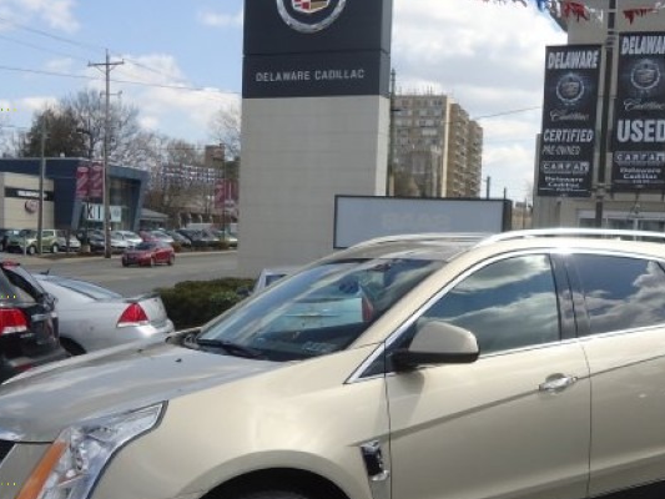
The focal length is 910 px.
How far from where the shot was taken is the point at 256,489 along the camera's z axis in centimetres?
328

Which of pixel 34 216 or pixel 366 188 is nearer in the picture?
pixel 366 188

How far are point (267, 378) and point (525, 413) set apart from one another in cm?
118

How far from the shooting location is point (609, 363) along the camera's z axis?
4.18m

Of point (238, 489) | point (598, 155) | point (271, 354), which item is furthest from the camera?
point (598, 155)

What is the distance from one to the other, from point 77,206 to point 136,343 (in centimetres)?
7895

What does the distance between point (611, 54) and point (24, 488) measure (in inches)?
515

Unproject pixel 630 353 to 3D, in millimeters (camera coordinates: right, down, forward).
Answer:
(1429, 497, 4272)

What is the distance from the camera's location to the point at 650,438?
168 inches

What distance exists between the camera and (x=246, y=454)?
3193 millimetres

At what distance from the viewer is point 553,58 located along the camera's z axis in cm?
1556

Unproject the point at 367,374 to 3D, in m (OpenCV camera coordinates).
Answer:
(0.14, 0.50, 3.60)

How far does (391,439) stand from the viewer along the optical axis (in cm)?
352

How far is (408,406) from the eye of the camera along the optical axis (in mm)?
3600

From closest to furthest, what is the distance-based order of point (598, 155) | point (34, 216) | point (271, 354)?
point (271, 354) < point (598, 155) < point (34, 216)

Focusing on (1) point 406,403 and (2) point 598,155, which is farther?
(2) point 598,155

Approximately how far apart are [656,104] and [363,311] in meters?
12.4

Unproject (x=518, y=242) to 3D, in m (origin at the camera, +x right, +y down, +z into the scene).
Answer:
(0.89, -0.03, 4.35)

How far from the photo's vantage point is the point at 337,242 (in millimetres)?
19481

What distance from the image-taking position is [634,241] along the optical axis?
4.82m

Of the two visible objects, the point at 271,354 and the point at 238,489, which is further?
the point at 271,354

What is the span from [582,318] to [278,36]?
817 inches

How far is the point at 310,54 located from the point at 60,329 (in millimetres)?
14740
